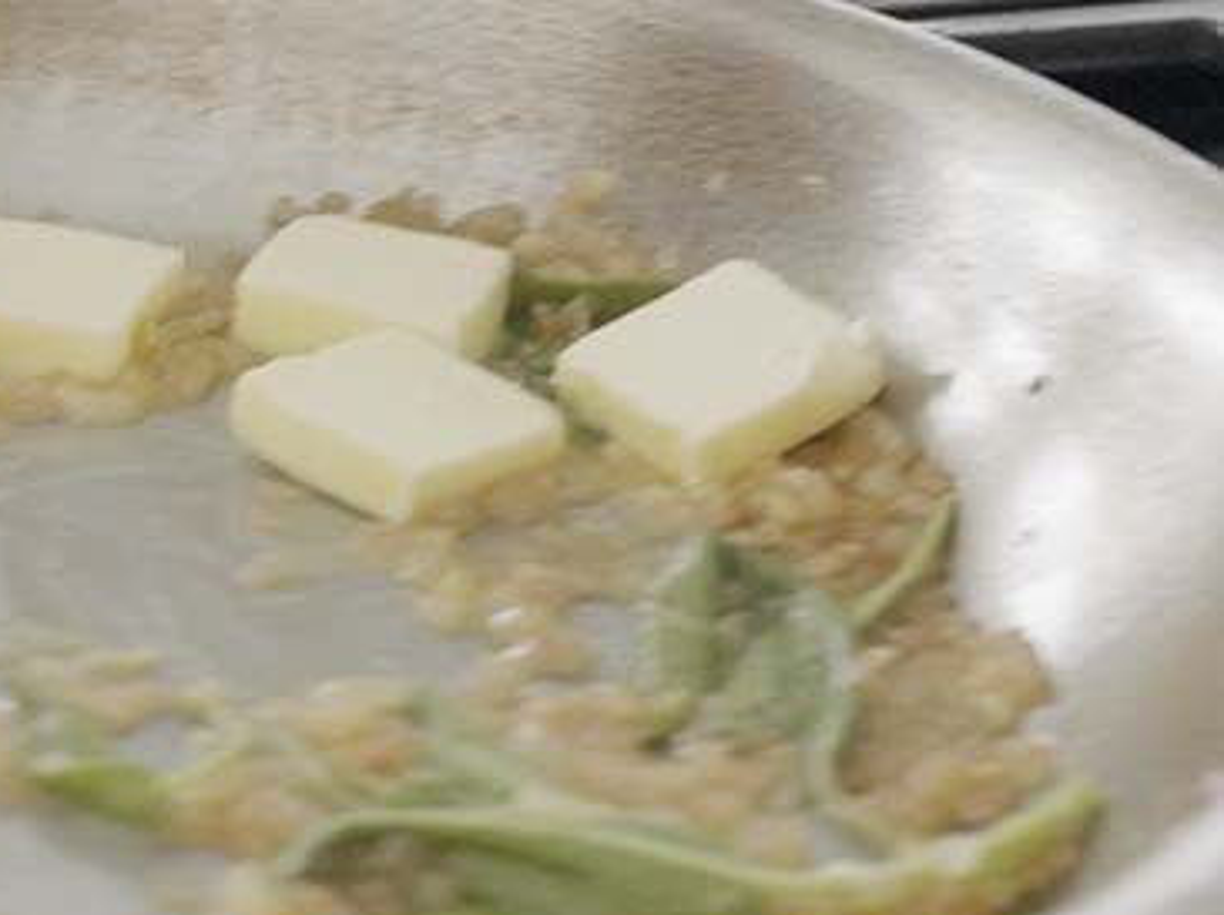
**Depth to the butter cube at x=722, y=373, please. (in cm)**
50.7

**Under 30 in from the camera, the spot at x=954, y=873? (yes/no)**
Yes.

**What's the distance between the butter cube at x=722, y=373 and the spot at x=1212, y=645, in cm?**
7.2

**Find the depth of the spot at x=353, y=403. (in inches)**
19.8

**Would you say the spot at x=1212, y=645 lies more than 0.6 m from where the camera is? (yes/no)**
No.

